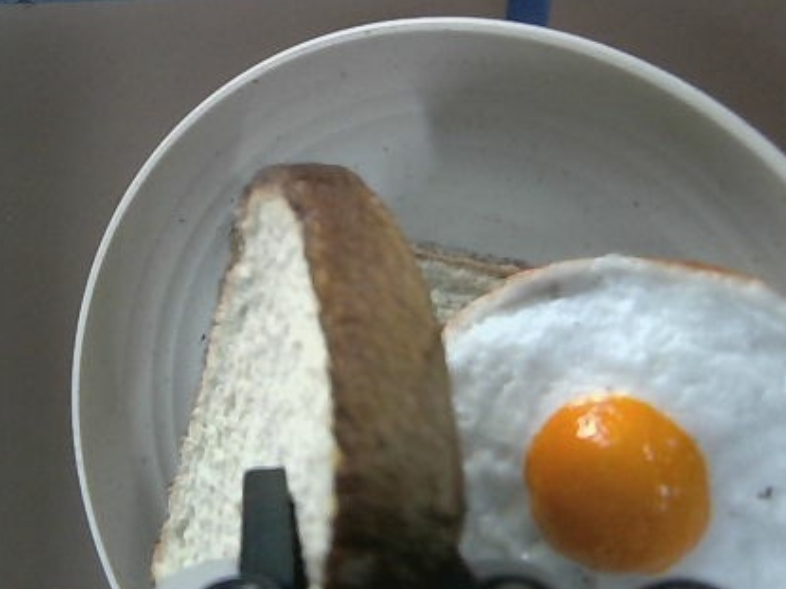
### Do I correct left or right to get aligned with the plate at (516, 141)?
Right

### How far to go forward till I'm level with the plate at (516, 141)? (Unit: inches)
Around 1.9 inches

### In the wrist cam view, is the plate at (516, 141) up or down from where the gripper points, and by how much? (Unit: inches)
2.7 inches up

